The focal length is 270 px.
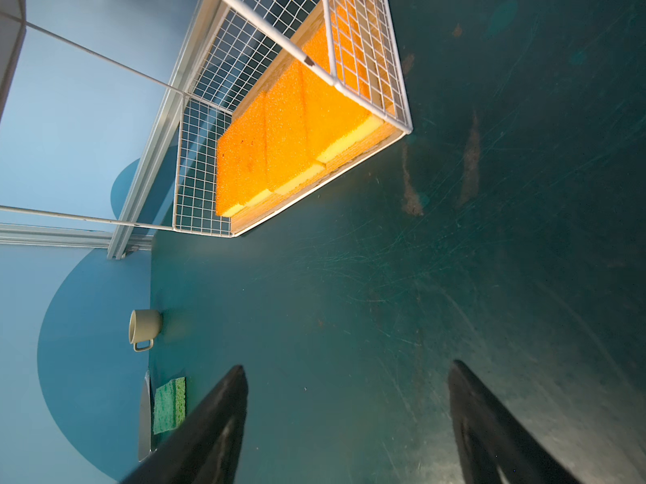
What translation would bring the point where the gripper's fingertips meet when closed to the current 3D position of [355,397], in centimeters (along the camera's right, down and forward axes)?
(2.0, 6.9, 12.3)

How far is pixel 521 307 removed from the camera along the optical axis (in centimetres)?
14.1

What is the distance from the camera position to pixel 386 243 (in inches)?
8.25

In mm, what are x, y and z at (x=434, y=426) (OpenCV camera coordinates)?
(71, 108, 172)

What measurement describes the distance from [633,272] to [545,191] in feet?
0.159

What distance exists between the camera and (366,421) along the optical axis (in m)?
0.211

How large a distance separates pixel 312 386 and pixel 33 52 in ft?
1.851

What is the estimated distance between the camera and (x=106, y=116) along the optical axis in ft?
1.650

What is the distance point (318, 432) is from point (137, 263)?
80.8 cm

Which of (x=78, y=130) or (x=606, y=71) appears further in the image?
(x=78, y=130)

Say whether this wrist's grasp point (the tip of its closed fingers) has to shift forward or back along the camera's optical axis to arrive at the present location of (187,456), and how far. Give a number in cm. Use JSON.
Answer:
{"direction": "back", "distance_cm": 3.1}

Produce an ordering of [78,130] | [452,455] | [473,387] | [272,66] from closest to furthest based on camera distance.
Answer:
1. [473,387]
2. [452,455]
3. [272,66]
4. [78,130]

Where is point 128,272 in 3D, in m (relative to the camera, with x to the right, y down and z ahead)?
(-0.556, 0.079, 0.819)

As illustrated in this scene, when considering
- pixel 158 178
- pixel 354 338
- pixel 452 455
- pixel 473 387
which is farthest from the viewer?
pixel 158 178

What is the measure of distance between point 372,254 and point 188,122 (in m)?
0.465

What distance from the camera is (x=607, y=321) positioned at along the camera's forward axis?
11.7cm

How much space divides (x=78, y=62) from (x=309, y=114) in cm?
41.6

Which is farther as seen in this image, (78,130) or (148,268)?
(148,268)

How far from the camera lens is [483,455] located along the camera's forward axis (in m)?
0.079

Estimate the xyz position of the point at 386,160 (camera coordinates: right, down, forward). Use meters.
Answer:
(0.052, -0.063, 0.216)

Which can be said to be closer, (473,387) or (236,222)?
(473,387)

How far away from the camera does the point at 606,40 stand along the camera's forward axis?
121mm

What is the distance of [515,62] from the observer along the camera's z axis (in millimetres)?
151

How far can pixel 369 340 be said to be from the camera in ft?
0.704

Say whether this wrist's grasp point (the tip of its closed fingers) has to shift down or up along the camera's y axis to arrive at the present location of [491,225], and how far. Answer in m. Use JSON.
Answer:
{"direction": "up", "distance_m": 0.056}

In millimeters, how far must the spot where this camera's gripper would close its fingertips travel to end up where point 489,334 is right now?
104

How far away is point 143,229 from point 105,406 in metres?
0.411
